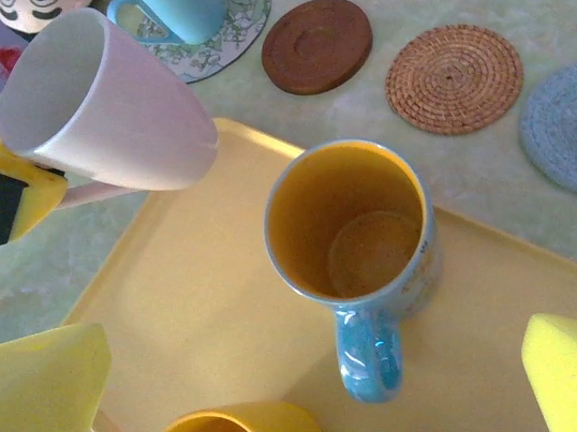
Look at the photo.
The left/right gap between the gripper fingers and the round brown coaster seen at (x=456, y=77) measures 121 millimetres to the right.
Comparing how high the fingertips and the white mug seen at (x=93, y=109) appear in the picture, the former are lower.
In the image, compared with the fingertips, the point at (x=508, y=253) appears higher.
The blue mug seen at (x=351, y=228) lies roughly 222 millimetres from the fingertips.
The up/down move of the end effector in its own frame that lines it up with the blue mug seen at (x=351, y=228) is 95 millimetres down.
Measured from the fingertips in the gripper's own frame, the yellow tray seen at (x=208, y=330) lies 80 millimetres to the left, 175 millimetres down and 176 millimetres forward.
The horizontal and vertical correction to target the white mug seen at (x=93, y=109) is 98 millimetres to the left and 21 millimetres up.
